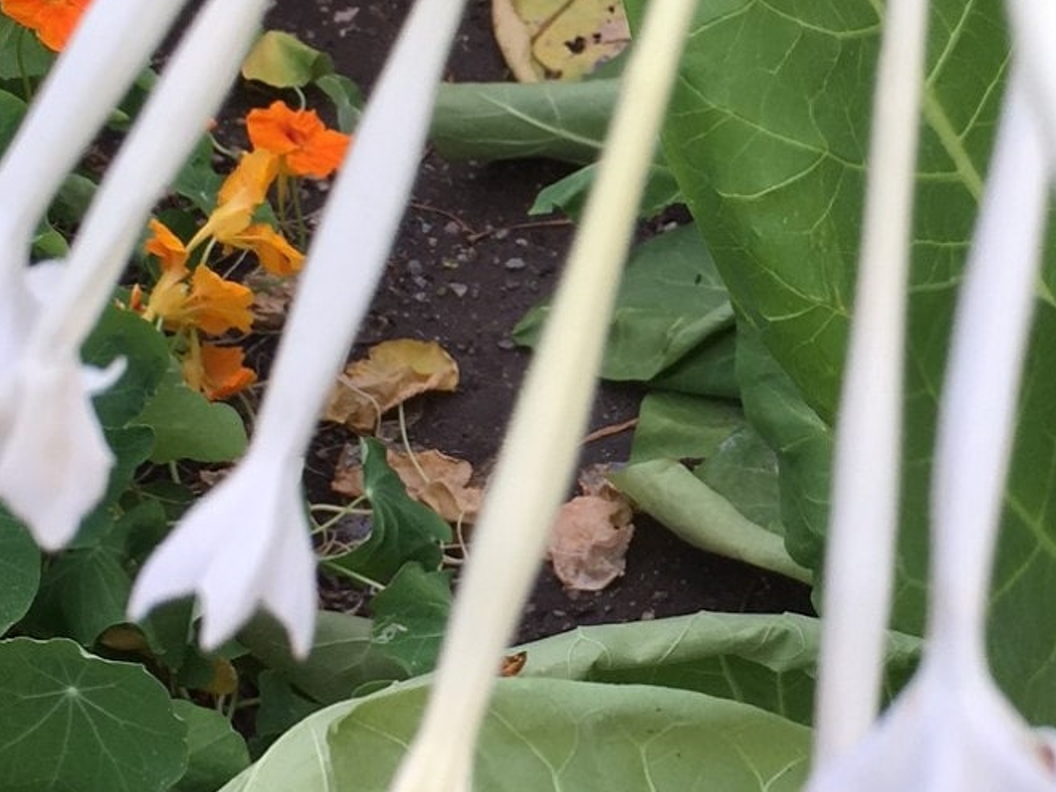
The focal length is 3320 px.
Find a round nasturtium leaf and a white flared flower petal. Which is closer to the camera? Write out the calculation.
Round nasturtium leaf: at (58, 738), depth: about 56.5 cm
White flared flower petal: at (240, 556), depth: about 28.8 cm
Compare the depths: 28.8 < 56.5
Answer: white flared flower petal
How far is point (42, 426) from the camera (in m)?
0.289
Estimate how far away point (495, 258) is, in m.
0.836
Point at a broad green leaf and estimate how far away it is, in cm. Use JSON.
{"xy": [802, 255], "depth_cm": 45.3}
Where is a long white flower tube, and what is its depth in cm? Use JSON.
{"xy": [549, 399], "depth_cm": 27.3}
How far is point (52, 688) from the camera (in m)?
0.566
